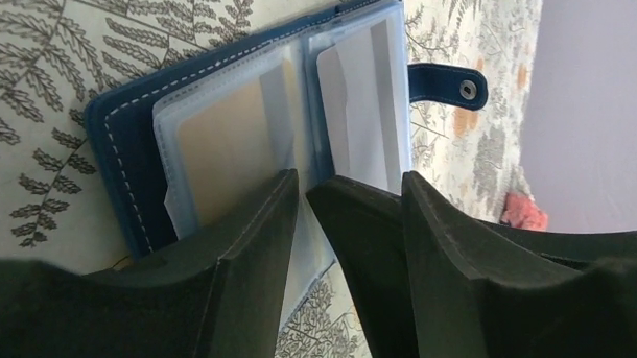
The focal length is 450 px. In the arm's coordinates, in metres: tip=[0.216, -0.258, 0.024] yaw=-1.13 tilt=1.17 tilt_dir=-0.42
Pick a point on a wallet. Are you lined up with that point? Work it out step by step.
Wallet: pixel (290, 100)
Going straight down, the gripper lands at: (291, 168)
Error right in the picture ≈ -0.006 m
Error up in the picture ≈ 0.026 m
Picture right, in the arm's axes = (cos(yaw), sin(yaw)) = (cos(-1.13), sin(-1.13)) = (0.427, -0.904)
Picture up, in the arm's axes = (-sin(yaw), cos(yaw)) = (0.904, 0.427)
Move = error right × picture right + error up × picture up = -0.006 × (0.427, -0.904) + 0.026 × (0.904, 0.427) = (0.021, 0.017) m
New position = tip + move = (0.216, -0.258) + (0.021, 0.017) = (0.237, -0.241) m
Distance to move = √(0.021² + 0.017²) = 0.027 m
Lined up (within 0.02 m)? 0.027 ≥ 0.02, so no
